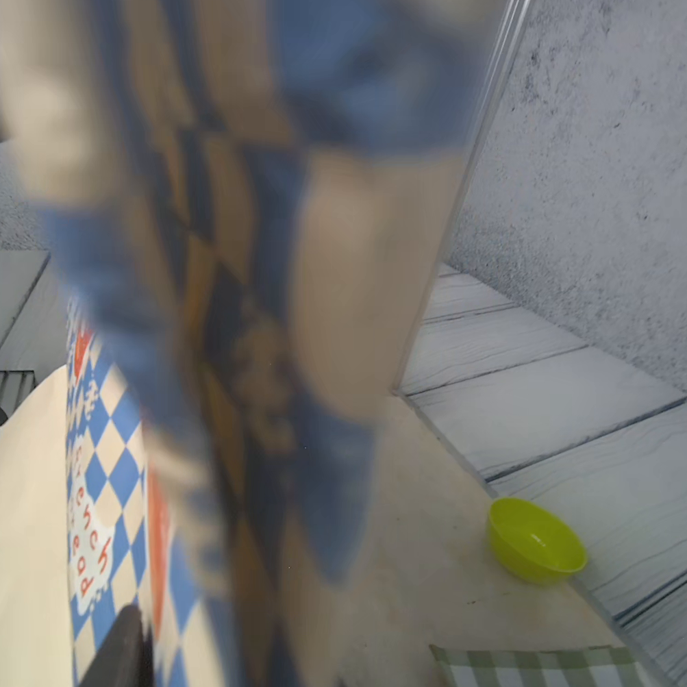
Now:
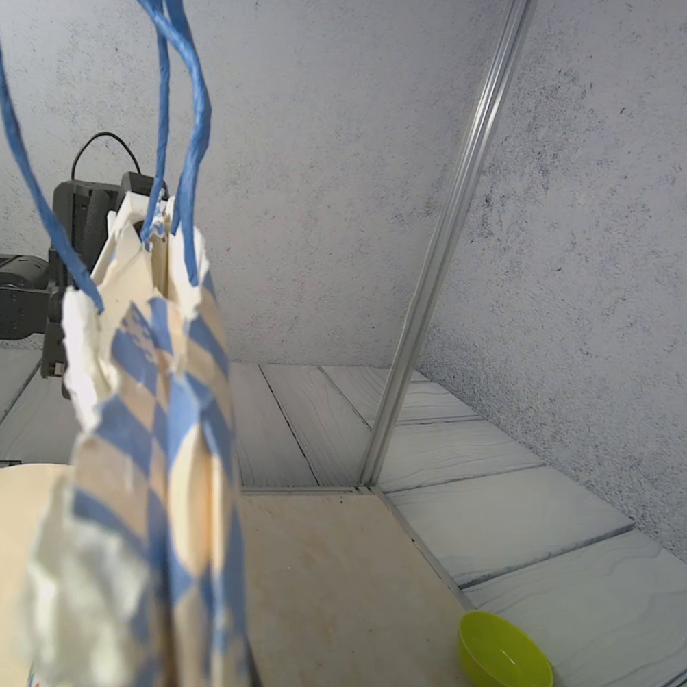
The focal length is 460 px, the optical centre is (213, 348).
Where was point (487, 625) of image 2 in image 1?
[518, 509]
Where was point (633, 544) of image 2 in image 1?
[684, 418]
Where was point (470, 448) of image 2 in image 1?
[502, 338]
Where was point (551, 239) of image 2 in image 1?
[609, 91]
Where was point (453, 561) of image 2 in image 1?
[479, 455]
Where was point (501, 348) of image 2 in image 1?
[541, 227]
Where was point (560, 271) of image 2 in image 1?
[618, 128]
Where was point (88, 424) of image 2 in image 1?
moved
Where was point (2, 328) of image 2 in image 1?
moved
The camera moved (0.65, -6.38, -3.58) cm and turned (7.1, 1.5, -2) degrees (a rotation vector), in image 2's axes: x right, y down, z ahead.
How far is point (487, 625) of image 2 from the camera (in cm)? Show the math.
In image 1: (518, 509)
Lens distortion: small, but non-square pixels can throw off triangulation
Depth ~ 62.0 cm
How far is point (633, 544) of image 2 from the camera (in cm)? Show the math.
In image 1: (684, 418)
Lens distortion: small, but non-square pixels can throw off triangulation
Depth ~ 54.6 cm
